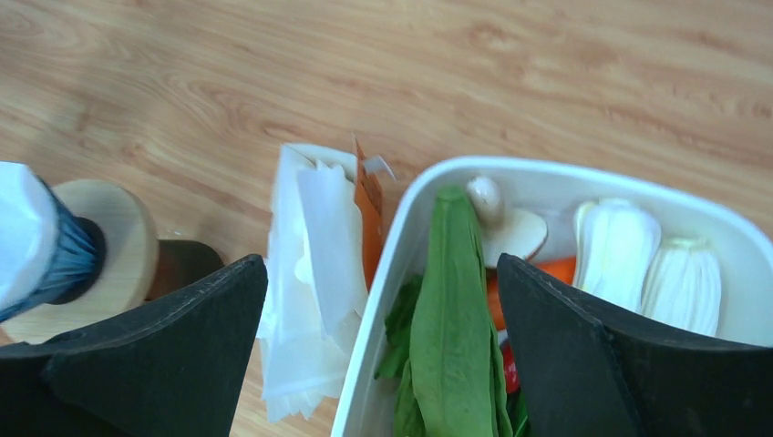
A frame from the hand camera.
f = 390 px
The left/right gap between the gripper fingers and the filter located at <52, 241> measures 17 cm left.
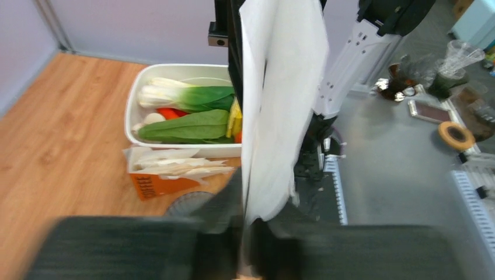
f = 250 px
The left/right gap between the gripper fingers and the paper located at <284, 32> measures 1 cm right.
